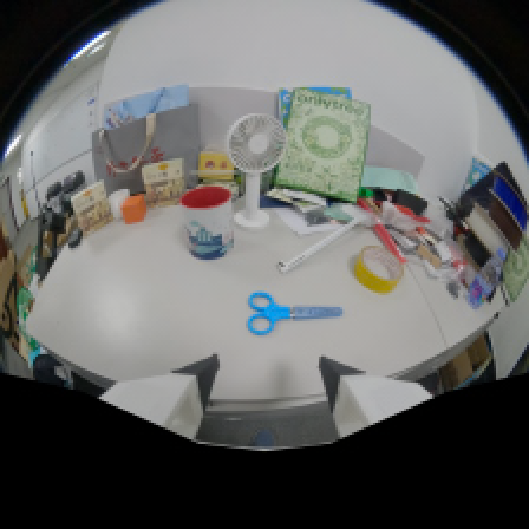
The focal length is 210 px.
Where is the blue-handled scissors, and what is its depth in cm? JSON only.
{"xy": [284, 312], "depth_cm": 25.7}
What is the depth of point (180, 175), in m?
0.408
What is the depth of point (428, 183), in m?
0.615
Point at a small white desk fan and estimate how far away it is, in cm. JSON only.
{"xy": [253, 159], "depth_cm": 31.3}
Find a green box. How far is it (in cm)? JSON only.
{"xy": [322, 145], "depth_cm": 42.2}
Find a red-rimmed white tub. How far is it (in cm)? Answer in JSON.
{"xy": [211, 220], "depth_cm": 27.7}
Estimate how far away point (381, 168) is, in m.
0.521
